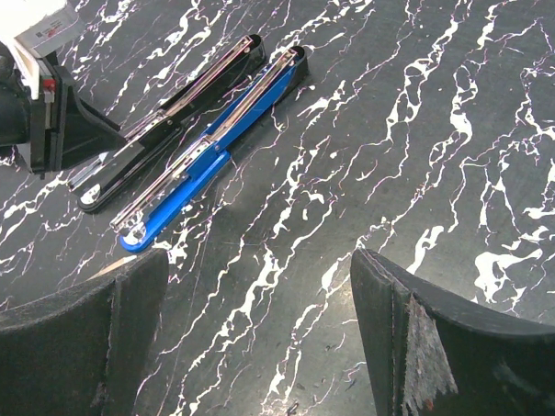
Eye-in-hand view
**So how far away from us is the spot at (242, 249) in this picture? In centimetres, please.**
approximately 35.6 centimeters

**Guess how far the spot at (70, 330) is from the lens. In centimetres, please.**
approximately 7.5 centimeters

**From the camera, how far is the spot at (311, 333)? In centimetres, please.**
approximately 30.9 centimeters

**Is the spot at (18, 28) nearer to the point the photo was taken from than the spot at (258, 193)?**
yes

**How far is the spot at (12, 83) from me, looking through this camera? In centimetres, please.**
approximately 27.5 centimeters

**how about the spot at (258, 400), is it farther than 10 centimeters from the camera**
yes

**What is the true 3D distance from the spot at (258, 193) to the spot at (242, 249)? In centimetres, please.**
approximately 6.0 centimeters

